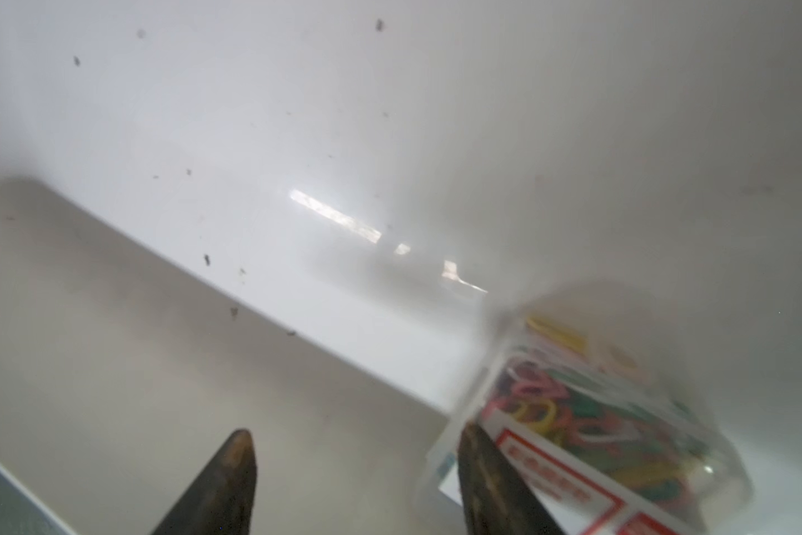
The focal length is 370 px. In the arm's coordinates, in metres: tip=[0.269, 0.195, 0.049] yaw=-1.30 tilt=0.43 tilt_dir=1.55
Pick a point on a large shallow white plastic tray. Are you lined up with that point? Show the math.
Large shallow white plastic tray: at (437, 114)
Going straight down, the gripper lands at: (402, 363)
Gap right in the image ≈ 0.008 m
Gap up in the image ≈ 0.076 m
Image right, in the arm's axes = (cos(yaw), sin(yaw)) = (cos(-1.30), sin(-1.30)) = (0.267, -0.964)
Image up, in the arm's axes = (-sin(yaw), cos(yaw)) = (0.964, 0.267)
Move = gap right × image right + gap up × image up = 0.008 × (0.267, -0.964) + 0.076 × (0.964, 0.267) = (0.075, 0.013) m
Goal = tip + move = (0.269, 0.195) + (0.075, 0.013) = (0.344, 0.208) m
Length of the move = √(0.075² + 0.013²) = 0.076 m
Lined up (within 0.02 m)? 0.076 ≥ 0.02, so no
